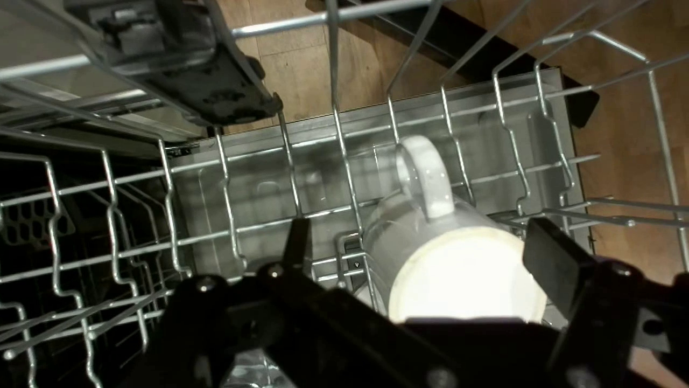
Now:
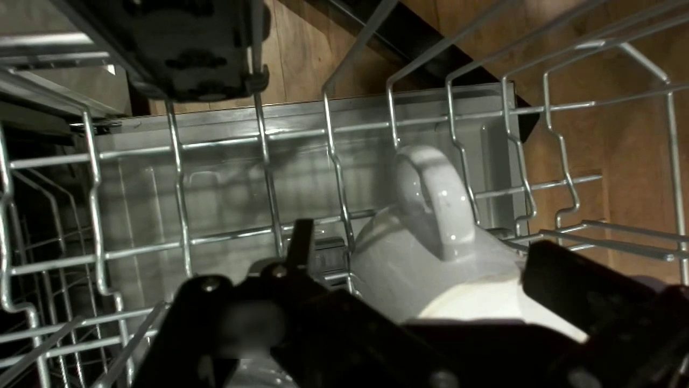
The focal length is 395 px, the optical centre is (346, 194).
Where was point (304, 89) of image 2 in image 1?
[354, 97]
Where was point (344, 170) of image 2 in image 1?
[392, 169]
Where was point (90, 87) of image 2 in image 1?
[172, 118]
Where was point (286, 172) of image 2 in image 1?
[340, 175]
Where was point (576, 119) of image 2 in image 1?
[646, 97]
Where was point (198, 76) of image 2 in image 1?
[227, 107]
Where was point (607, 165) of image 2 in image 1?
out of view
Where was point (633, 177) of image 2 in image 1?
out of view
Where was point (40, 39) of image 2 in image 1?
[125, 93]
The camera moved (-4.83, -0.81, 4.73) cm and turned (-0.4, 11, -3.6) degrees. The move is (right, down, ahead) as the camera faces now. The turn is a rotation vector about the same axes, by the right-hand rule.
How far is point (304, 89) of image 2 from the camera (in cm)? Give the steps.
Match in image 1: (354, 97)
Lens distortion: small
Corrected for the turn = (354, 97) rotated by (0.4, -11, 3.6) degrees = (284, 91)
Shift in x = 284 - 304 = -20 px
Pixels from centre = 284 - 346 = -62 px
Depth = (focal length · move right - pixels from centre · move ahead) / shift = (395 · (-4.83) - (-62) · 4.73) / (-20) = (-1907.85 - (-293.26)) / (-20) = -1614.59 / (-20) = 80.7 cm
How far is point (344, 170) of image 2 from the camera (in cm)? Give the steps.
Match in image 1: (392, 169)
Lens distortion: small
Corrected for the turn = (392, 169) rotated by (0.4, -11, 3.6) degrees = (318, 167)
Shift in x = 318 - 344 = -26 px
Pixels from centre = 318 - 346 = -28 px
Depth = (focal length · move right - pixels from centre · move ahead) / shift = (395 · (-4.83) - (-28) · 4.73) / (-26) = (-1907.85 - (-132.44)) / (-26) = -1775.41 / (-26) = 68.3 cm
